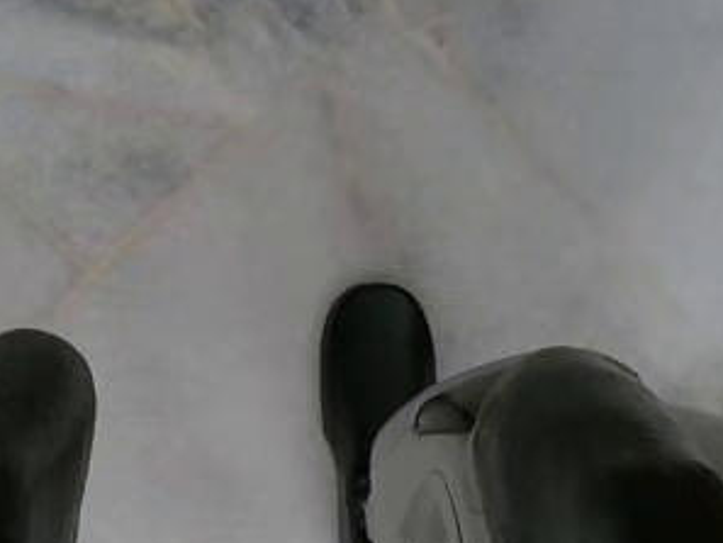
Q1. Estimate how far from the lens the spot at 495,230 is. Use a full sentence.
A1. Looking through the camera, the spot at 495,230 is about 638 millimeters away.

Q2. Where along the depth axis is the spot at 322,35, counting from the camera? Use a full sentence.
A2. From the viewpoint of this photo, the spot at 322,35 is 624 millimeters away.

Q3. What's the z-distance of the spot at 558,88 from the camera? Use a full sentence.
A3. The estimated depth of the spot at 558,88 from the camera is 642 millimeters.

Q4. At what distance from the camera does the spot at 548,237 appear? Tell me briefly.
A4. The camera depth at the spot at 548,237 is 642 millimeters.

Q5. what is distance of the spot at 213,505 to the camera
Use a full sentence.
A5. In camera coordinates, the spot at 213,505 has a depth of 618 millimeters.

Q6. The spot at 322,35 to the spot at 548,237, how far? Use a full sentence.
A6. In the real scene, the spot at 322,35 and the spot at 548,237 are separated by 188 millimeters, point to point.

